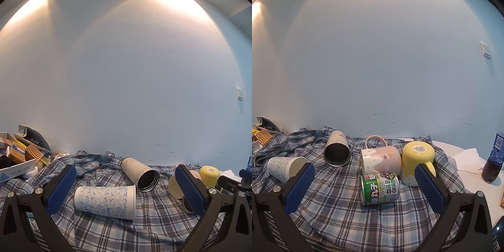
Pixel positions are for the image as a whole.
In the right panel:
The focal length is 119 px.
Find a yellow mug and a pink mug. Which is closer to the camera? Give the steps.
Yellow mug: at (417, 161), depth ~ 23.7 cm
Pink mug: at (381, 159), depth ~ 26.4 cm
Compare the depths: 23.7 < 26.4
Closer: yellow mug
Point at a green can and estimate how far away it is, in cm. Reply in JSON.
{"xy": [380, 188], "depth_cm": 19.8}
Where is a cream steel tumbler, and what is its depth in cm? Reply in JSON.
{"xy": [337, 151], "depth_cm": 38.0}
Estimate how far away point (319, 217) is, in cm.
18.2
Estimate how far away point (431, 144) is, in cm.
37.1
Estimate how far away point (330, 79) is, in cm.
50.1
